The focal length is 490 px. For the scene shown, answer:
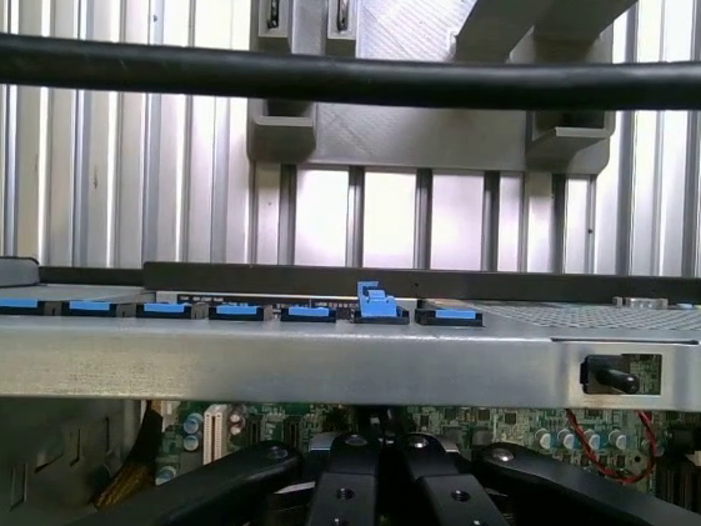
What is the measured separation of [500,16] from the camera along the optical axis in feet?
0.80

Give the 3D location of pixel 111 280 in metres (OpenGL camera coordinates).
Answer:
(-0.134, -0.010, -0.272)

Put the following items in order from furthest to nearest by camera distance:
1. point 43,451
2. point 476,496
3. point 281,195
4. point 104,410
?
point 281,195 → point 104,410 → point 43,451 → point 476,496

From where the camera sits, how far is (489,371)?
115 millimetres

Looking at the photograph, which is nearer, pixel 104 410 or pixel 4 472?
pixel 4 472

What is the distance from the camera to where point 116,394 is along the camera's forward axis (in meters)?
0.11

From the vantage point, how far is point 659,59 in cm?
29.9

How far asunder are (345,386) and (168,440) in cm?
18.9

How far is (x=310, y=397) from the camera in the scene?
0.370 ft

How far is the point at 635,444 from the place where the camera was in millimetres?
270

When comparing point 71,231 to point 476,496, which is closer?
point 476,496

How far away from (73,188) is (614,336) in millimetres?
278

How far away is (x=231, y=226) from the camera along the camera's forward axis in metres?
0.28

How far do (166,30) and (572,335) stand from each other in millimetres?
270

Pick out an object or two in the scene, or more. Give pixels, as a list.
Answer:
- black cable [314, 80]

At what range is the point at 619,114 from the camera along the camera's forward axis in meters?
0.30

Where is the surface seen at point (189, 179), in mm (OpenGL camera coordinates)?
(-92, 48, -281)

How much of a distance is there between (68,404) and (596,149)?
0.977ft
